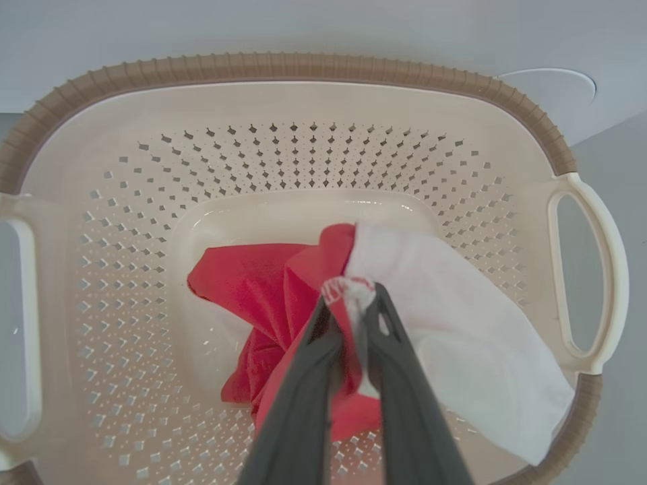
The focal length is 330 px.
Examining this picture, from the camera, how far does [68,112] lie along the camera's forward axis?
15.9 cm

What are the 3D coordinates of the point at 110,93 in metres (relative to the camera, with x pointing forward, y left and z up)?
(0.159, 0.098, 0.069)

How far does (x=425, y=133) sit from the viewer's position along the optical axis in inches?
7.44

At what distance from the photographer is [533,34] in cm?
13.5

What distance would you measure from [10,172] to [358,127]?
17.1cm

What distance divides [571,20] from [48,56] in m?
0.252

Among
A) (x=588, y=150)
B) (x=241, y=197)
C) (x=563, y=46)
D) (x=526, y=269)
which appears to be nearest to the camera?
(x=563, y=46)

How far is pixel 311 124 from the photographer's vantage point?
7.52 inches

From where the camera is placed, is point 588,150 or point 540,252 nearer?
point 540,252

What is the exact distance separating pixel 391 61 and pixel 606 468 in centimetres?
48.9

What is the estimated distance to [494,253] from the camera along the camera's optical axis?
197 mm

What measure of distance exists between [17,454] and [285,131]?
0.208m

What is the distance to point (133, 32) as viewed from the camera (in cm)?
15.3

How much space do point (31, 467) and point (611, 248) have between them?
0.285 meters

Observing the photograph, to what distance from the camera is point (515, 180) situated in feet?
0.565

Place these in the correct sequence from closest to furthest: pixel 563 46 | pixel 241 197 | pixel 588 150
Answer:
1. pixel 563 46
2. pixel 241 197
3. pixel 588 150

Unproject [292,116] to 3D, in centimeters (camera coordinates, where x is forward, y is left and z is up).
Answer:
(18.4, 1.7, 7.0)

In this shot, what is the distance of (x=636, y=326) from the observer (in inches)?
13.48

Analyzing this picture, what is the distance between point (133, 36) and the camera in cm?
15.6

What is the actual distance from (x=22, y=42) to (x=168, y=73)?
74mm

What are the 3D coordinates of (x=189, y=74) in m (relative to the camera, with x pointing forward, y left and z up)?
(0.159, 0.063, 0.079)

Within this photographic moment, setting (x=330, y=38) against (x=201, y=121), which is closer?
(x=330, y=38)

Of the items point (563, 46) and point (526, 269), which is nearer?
point (563, 46)
